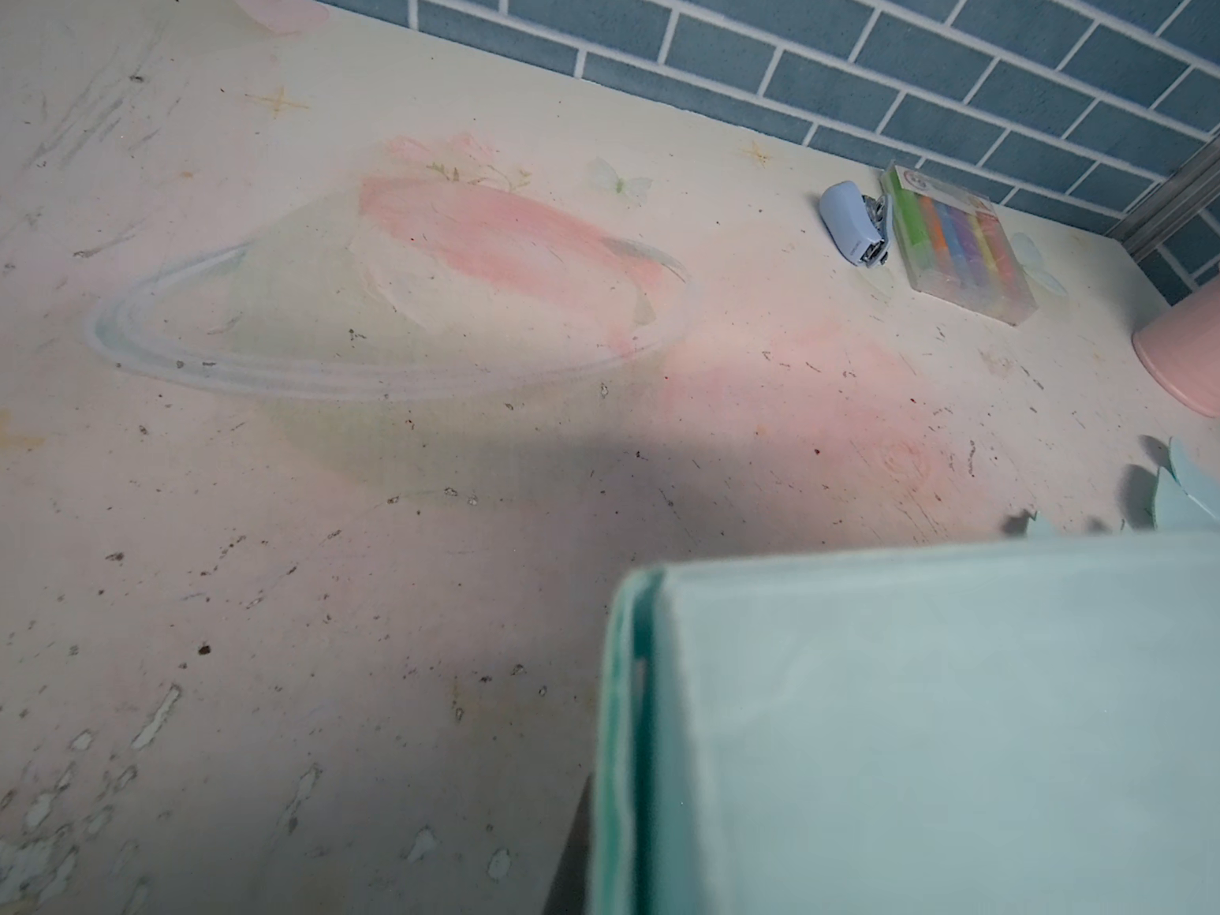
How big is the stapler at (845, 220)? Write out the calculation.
Physical size: about 5.4 cm
Edge pixels: (819, 213), (892, 234)
Size in the image = sqrt((892 - 819)^2 + (234 - 213)^2) = 76 px
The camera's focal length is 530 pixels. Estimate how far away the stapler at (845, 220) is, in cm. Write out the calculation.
Distance from the camera = focal length * physical size / size in the image = 530 * 5.4 / 76 = 37.7 cm
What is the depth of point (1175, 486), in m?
0.374
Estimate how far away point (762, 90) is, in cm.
46.3
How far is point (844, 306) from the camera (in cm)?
36.2
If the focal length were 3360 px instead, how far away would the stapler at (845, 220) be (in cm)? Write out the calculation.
Distance from the camera = focal length * physical size / size in the image = 3360 * 5.4 / 76 = 238.7 cm
